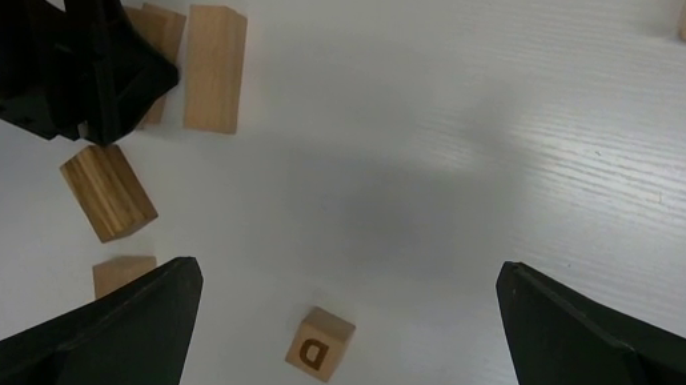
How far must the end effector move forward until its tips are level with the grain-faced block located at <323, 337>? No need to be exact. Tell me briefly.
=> 6 centimetres or so.
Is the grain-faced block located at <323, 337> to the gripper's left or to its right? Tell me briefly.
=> Left for the grain-faced block located at <323, 337>.
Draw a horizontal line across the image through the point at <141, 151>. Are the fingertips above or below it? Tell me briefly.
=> In the image, the fingertips are below the point at <141, 151>.
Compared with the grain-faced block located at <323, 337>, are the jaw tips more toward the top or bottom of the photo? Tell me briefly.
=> The jaw tips are nearer the top of the photo than the grain-faced block located at <323, 337>.
